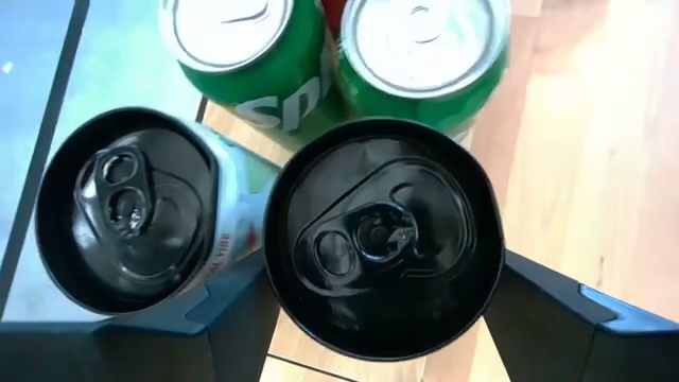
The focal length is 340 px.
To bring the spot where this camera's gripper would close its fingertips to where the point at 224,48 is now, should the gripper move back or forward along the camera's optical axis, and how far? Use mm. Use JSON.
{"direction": "forward", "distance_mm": 20}

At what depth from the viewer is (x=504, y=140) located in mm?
268

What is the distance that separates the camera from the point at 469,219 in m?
0.082

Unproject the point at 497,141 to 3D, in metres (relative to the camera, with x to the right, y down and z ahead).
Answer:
(0.121, -0.042, 0.269)

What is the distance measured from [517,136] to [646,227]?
110 millimetres

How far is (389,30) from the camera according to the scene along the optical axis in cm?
12.0

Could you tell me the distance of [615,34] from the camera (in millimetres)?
263

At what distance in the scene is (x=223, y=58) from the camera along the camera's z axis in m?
0.129

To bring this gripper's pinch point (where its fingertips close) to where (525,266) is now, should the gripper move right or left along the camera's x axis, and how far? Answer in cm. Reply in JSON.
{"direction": "right", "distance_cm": 3.5}

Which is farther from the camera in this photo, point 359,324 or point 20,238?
point 20,238

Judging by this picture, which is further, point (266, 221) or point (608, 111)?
point (608, 111)

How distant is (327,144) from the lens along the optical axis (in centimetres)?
8.6

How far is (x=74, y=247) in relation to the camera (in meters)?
0.091

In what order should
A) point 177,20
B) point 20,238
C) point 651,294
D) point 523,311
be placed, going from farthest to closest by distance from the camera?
point 20,238
point 651,294
point 177,20
point 523,311

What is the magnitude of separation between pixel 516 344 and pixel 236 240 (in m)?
0.073

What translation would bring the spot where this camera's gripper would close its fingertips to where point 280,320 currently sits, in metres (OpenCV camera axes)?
(-0.053, 0.068, 0.126)

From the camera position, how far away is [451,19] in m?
0.117

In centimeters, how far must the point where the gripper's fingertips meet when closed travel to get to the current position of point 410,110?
5.2

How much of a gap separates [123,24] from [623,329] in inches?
66.94

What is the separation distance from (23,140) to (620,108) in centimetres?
189.1

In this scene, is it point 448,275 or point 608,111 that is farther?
point 608,111

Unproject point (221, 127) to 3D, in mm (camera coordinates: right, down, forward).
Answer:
(-92, -51, 261)

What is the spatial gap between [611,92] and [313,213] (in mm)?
286

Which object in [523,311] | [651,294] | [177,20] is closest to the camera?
[523,311]

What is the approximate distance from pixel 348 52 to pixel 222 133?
0.167m

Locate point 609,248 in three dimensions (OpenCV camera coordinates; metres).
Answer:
(0.194, 0.039, 0.247)

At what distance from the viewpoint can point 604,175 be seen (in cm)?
25.3
